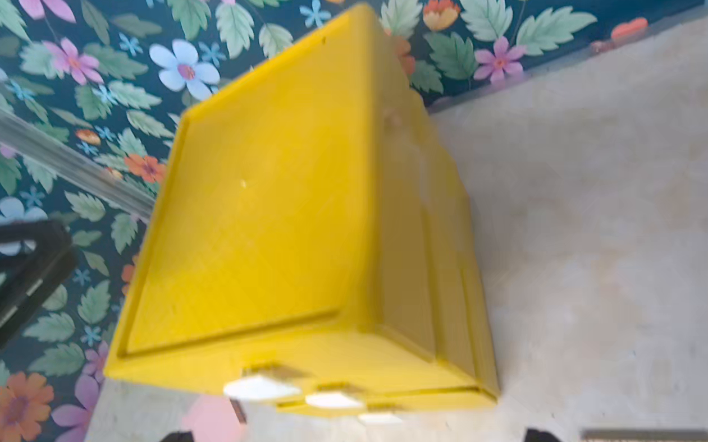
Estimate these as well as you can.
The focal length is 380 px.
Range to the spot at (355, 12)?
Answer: Maybe 25.4 centimeters.
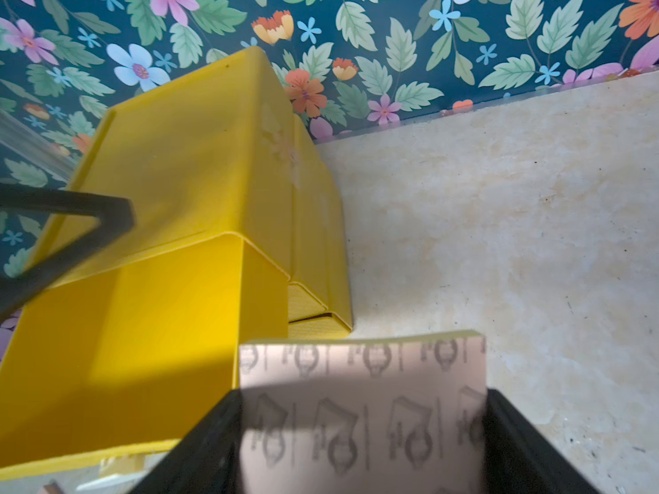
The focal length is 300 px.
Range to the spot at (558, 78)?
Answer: Maybe 41.4 centimeters.
